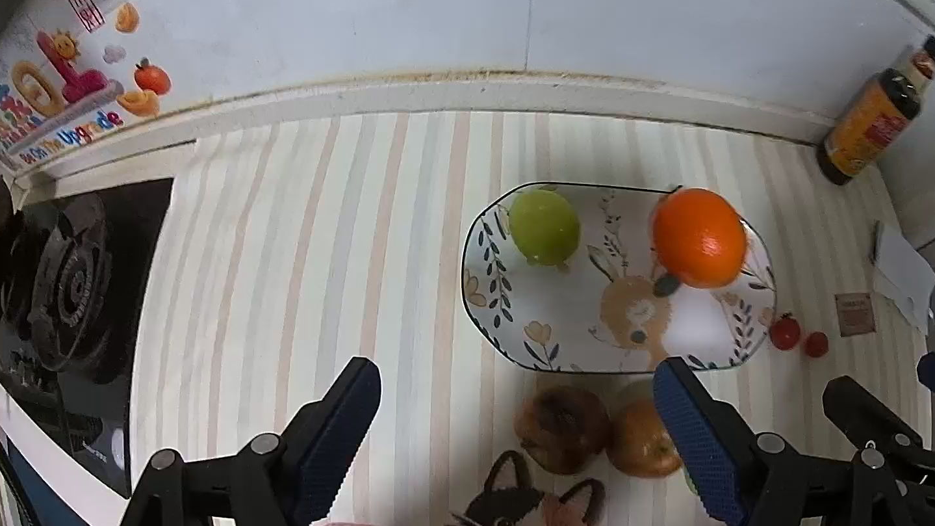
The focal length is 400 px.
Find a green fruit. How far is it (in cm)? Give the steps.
Position in the image: (545, 226)
Edges: (543, 187), (543, 266)
Apparent size = 266 − 187 = 79 px
Actual size ≈ 5.9 cm
Distance from the camera = focal length × actual size / apparent size = 400 × 5.9 / 79 = 29.9 cm
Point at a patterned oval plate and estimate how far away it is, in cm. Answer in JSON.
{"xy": [564, 330], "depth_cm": 30.5}
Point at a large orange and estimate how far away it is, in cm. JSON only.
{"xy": [699, 238], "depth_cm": 27.1}
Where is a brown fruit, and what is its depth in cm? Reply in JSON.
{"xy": [563, 429], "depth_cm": 23.3}
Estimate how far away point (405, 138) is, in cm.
38.0
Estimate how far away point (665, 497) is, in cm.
26.2
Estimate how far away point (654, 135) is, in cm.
39.2
